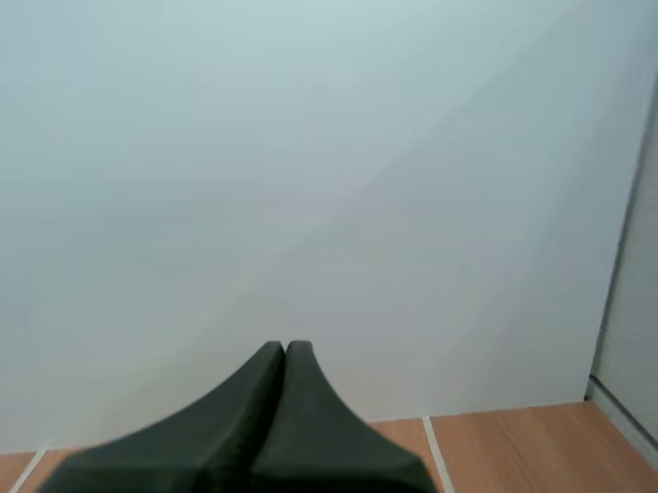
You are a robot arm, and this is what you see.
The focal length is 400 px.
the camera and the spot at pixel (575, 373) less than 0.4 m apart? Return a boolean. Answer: false
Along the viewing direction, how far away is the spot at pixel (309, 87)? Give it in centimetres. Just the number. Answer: 41.9
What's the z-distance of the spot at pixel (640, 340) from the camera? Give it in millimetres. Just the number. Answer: 514
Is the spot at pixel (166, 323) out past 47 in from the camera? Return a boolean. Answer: false
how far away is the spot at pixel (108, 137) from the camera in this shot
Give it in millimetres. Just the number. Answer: 435
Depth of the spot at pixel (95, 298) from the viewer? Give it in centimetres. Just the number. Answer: 52.4
